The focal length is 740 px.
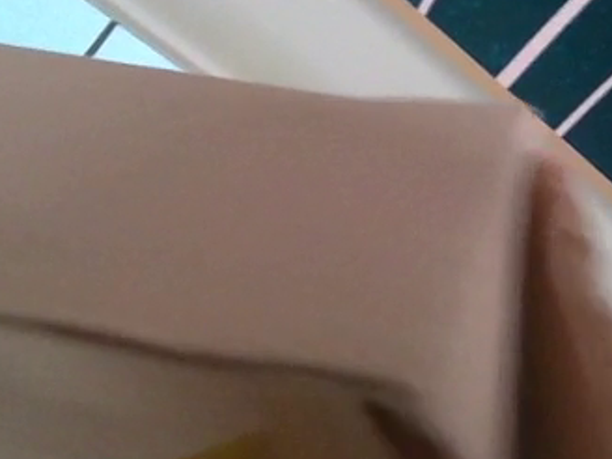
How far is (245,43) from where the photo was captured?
1.527 feet

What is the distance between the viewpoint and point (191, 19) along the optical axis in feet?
1.504

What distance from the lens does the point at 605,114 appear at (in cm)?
46.8

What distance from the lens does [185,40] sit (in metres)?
0.463

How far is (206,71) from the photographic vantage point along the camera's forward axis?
0.473 metres

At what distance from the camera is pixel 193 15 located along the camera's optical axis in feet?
1.501

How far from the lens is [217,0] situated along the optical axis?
45.0 cm

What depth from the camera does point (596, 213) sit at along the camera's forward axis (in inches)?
20.38

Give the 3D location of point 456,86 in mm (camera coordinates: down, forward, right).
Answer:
(-92, 468, 97)

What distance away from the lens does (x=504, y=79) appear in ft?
1.510
